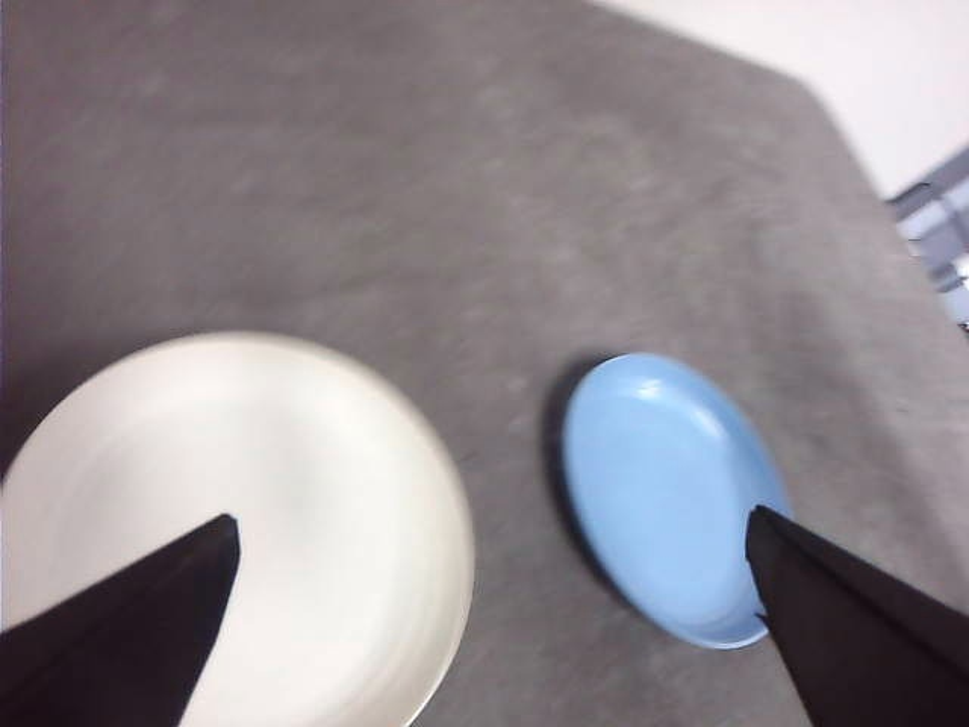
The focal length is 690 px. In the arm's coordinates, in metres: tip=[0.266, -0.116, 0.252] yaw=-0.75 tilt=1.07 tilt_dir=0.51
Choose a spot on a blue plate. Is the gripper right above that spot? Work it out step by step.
Blue plate: at (666, 492)
Where the gripper would land: (223, 724)
Offset right in the image: about 0.260 m
Offset up in the image: about 0.160 m
Image right, in the arm's axes = (cos(yaw), sin(yaw)) = (cos(-0.75), sin(-0.75)) = (0.732, -0.682)
Image up, in the arm's axes = (-sin(yaw), cos(yaw)) = (0.682, 0.732)
Move = offset right * image right + offset up * image up = 0.260 * (0.732, -0.682) + 0.160 * (0.682, 0.732) = (0.299, -0.060) m
Goal = tip + move = (0.266, -0.116) + (0.299, -0.060) = (0.565, -0.176) m
Length of the move = sqrt(0.299^2 + (-0.060)^2) = 0.305 m
Lined up (within 0.02 m)? 0.305 >= 0.02, so no
